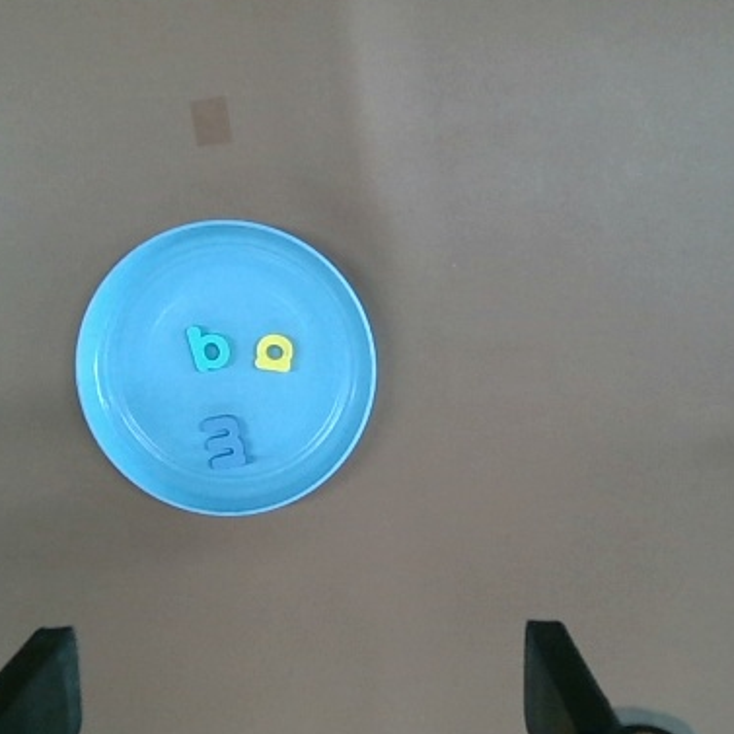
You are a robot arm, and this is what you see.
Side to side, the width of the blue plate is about 19.6 centimeters.
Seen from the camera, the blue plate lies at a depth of 51.3 centimeters.
